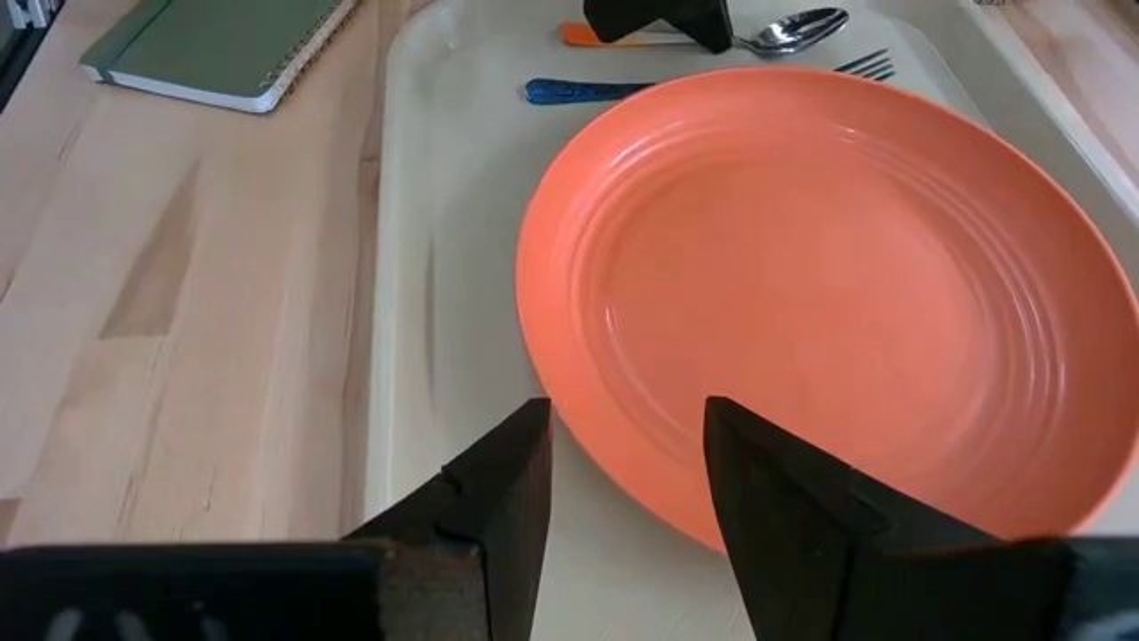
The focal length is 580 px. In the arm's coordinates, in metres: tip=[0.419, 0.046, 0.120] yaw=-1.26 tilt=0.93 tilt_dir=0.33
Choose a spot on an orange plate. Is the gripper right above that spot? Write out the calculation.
Orange plate: at (805, 255)
Spot straight below the gripper: (615, 548)
Gap right in the picture ~ 0.092 m
Gap up in the picture ~ 0.126 m
Picture right, in the arm's axes = (cos(yaw), sin(yaw)) = (cos(-1.26), sin(-1.26)) = (0.306, -0.952)
Picture up, in the arm's axes = (-sin(yaw), cos(yaw)) = (0.952, 0.306)
Move = gap right * picture right + gap up * picture up = 0.092 * (0.306, -0.952) + 0.126 * (0.952, 0.306) = (0.148, -0.049) m
Target = tip + move = (0.419, 0.046) + (0.148, -0.049) = (0.567, -0.003) m
Distance to move = sqrt(0.148**2 + (-0.049)**2) = 0.156 m
Lined up (within 0.02 m)? 0.156 >= 0.02, so no
